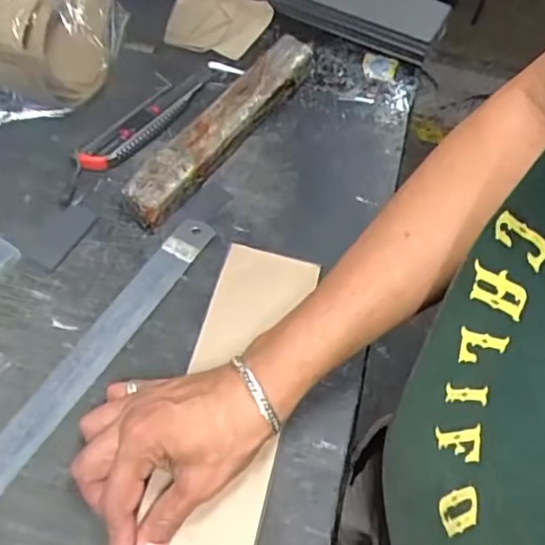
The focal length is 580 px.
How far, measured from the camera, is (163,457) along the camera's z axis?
13.62 inches

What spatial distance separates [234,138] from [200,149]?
47 mm

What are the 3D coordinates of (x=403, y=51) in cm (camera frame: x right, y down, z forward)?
(15.4, -25.9, 68.6)

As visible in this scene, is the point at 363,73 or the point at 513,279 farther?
the point at 363,73

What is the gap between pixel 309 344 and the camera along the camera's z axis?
0.355 meters

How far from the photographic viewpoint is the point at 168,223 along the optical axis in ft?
1.705

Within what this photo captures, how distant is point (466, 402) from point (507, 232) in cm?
8.2

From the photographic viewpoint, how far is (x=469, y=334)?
0.292 meters

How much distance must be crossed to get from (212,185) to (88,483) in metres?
0.291

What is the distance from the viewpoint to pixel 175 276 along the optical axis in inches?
19.22

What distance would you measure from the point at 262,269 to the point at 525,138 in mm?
234

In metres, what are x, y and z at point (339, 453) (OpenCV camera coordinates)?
(0.047, 0.128, 0.415)

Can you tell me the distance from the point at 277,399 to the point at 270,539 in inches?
3.89

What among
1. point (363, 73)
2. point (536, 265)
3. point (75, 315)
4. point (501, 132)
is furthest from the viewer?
point (363, 73)

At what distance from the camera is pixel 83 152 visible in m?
0.542

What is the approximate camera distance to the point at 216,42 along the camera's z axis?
702 mm

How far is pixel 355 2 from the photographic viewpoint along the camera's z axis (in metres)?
0.795

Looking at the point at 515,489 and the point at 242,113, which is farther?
the point at 242,113

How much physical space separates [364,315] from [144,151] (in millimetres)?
319

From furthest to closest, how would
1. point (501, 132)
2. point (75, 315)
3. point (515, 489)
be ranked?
point (75, 315) > point (501, 132) > point (515, 489)

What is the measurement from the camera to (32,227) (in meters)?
0.506

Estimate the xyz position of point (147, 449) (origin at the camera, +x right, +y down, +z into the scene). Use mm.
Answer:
(-74, 104, 344)

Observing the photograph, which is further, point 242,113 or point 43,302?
point 242,113
